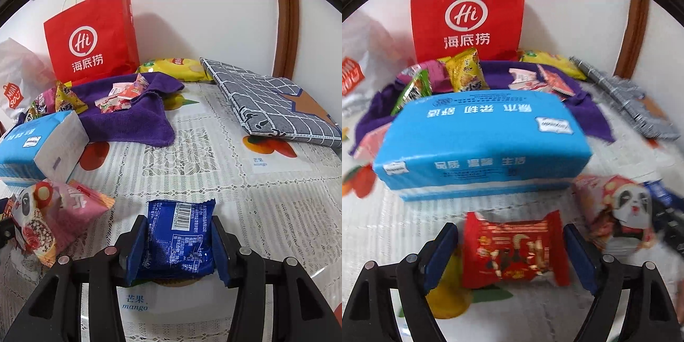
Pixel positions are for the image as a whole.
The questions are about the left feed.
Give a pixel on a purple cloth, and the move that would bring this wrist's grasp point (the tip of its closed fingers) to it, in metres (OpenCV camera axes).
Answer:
(126, 124), offset (-0.058, -0.098, 0.053)

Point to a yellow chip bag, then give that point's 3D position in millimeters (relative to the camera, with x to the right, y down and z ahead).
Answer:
[174,69], at (6, -245, 332)

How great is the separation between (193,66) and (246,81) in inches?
5.19

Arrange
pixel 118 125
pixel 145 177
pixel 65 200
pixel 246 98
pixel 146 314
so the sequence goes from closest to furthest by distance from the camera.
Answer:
1. pixel 146 314
2. pixel 65 200
3. pixel 145 177
4. pixel 118 125
5. pixel 246 98

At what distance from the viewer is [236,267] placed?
0.209ft

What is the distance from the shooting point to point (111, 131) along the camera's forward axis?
18.7 cm

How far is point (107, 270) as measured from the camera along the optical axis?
0.193 feet

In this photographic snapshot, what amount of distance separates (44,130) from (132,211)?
0.126 meters

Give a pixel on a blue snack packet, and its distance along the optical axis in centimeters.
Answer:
(176,244), 9.4 centimeters

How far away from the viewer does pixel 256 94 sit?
0.806 ft

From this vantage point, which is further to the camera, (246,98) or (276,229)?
(246,98)

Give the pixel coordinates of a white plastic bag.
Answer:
(16,76)

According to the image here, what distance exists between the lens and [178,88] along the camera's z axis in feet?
0.903

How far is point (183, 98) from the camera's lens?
0.270 m

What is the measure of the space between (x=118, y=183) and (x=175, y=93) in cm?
21.5

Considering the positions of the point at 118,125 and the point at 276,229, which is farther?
the point at 118,125

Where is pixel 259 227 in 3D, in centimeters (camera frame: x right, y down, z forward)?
(7.1, 4.5, 11.1)

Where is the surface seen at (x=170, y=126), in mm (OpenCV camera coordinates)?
(-1, -55, 195)

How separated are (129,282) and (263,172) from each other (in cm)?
15.4

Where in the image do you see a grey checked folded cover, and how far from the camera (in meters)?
(279,105), 0.223 meters

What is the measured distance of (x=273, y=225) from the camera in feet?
0.361

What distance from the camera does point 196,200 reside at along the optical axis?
0.135m

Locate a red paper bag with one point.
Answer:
(92, 42)
